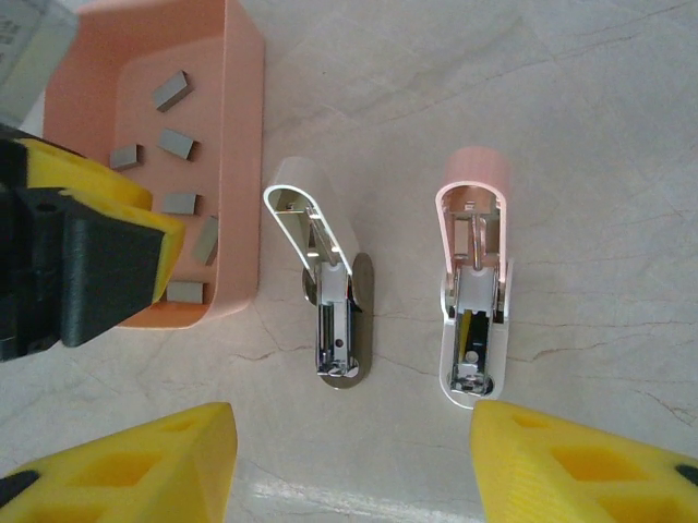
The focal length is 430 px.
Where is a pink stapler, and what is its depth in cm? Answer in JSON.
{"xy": [471, 202], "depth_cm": 13.4}
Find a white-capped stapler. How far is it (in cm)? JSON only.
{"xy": [301, 202], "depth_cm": 16.2}
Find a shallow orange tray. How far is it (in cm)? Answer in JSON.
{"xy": [132, 44], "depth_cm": 26.8}
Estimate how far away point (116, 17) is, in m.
0.246
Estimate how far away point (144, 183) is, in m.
0.273
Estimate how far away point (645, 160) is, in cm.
17.3
